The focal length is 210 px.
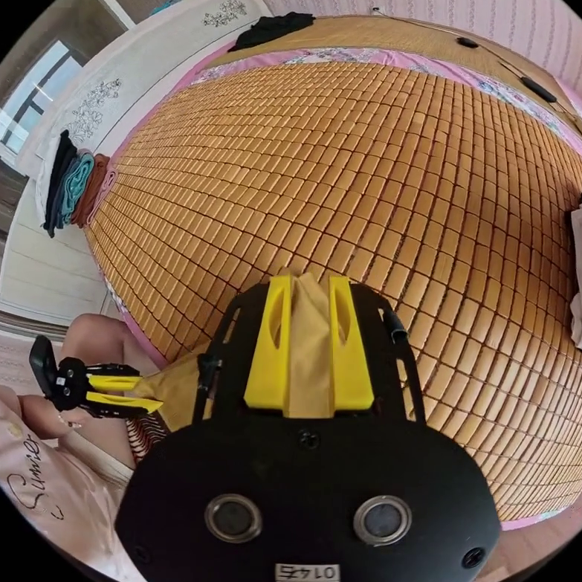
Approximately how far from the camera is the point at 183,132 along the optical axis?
0.465 m

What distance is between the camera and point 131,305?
360mm

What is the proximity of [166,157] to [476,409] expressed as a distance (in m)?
0.824

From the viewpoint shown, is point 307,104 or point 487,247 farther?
point 307,104

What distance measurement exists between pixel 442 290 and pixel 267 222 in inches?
9.79

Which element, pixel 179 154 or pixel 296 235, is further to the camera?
pixel 179 154

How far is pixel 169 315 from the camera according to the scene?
317mm

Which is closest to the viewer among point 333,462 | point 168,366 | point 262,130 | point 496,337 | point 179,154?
point 333,462

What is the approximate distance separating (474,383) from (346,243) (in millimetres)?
234

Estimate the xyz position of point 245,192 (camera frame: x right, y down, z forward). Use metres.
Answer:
(-0.079, -0.164, 0.325)

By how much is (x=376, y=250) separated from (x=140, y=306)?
41.6 cm

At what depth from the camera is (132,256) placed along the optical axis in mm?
393

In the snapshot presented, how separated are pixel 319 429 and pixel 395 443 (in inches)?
0.80

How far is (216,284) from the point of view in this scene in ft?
0.980

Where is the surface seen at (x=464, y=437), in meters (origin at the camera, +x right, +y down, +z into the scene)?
(0.199, 0.180, 0.158)

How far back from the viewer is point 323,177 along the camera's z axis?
0.930ft

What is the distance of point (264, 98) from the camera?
1.285 feet

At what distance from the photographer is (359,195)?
25.9 centimetres

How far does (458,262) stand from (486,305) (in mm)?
63

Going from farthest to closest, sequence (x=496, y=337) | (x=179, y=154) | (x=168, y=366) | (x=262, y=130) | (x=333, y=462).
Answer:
(x=179, y=154) > (x=262, y=130) > (x=168, y=366) > (x=496, y=337) > (x=333, y=462)

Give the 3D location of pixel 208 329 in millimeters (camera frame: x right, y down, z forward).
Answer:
(-119, 56, 288)

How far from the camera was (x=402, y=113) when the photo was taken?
0.265 m

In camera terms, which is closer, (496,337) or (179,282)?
(496,337)
